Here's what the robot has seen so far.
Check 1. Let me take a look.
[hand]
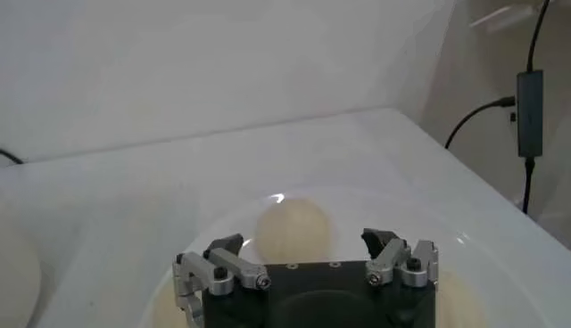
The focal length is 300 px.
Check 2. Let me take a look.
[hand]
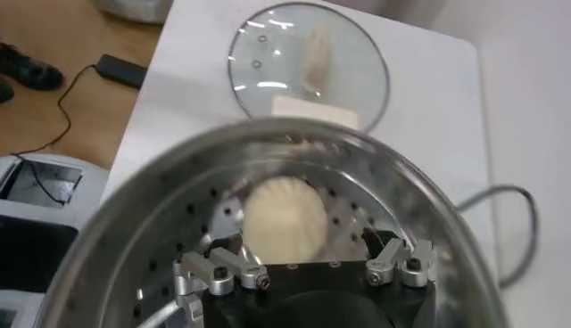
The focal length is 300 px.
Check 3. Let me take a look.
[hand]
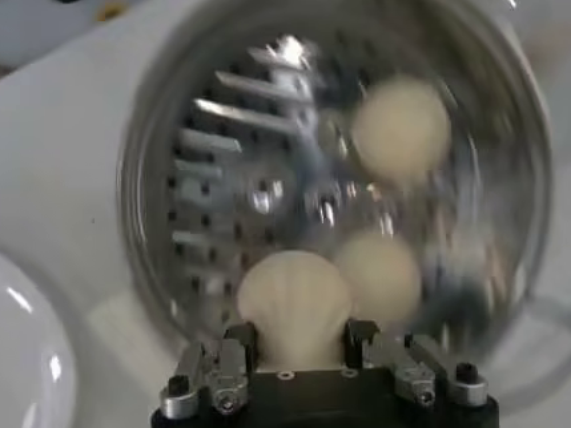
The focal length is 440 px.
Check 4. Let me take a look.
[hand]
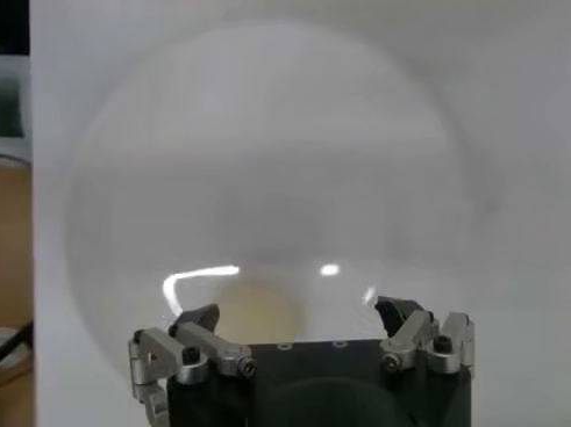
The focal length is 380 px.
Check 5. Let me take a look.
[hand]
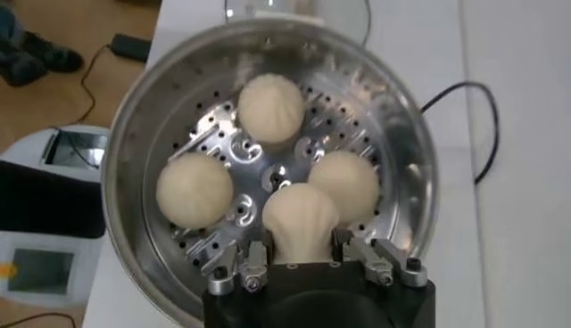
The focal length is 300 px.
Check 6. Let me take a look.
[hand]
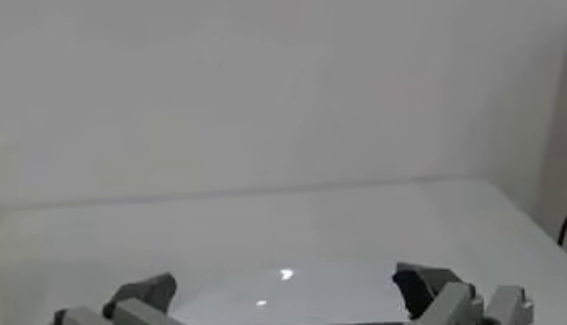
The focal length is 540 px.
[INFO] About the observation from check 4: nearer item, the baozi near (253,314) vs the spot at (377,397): spot at (377,397)
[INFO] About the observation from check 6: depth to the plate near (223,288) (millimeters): 508
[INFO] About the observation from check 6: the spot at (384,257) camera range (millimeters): 584
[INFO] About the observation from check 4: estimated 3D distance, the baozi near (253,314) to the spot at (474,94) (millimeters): 266
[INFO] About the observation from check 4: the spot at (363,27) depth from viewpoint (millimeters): 322
